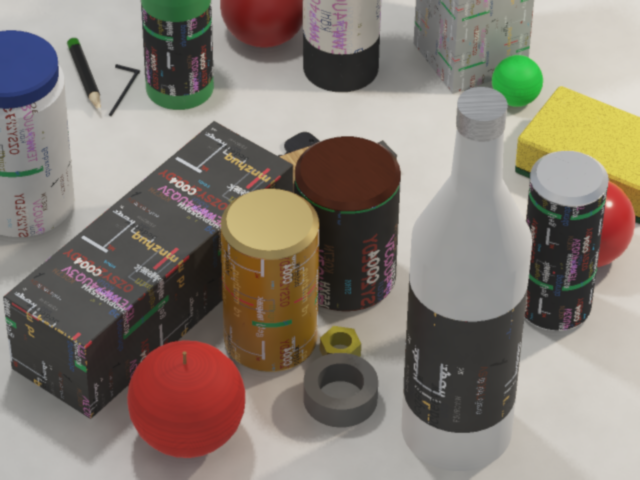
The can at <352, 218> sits 1.67m from the camera.
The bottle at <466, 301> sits 1.52m from the camera.
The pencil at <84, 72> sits 1.91m from the camera.
